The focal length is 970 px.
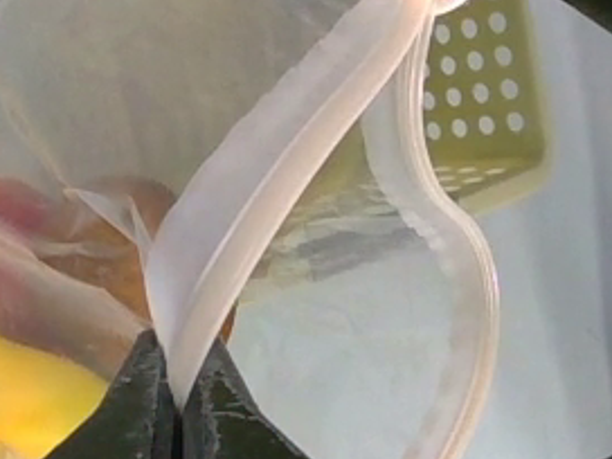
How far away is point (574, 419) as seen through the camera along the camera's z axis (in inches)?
23.36

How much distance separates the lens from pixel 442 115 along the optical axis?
45.2cm

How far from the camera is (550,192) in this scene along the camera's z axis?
22.63 inches

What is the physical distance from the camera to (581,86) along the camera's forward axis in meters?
0.590

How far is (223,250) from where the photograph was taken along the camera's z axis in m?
0.129

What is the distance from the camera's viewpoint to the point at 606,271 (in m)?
0.609

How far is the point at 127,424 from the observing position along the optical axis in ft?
0.334

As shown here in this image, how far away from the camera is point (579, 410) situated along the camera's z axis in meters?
0.595
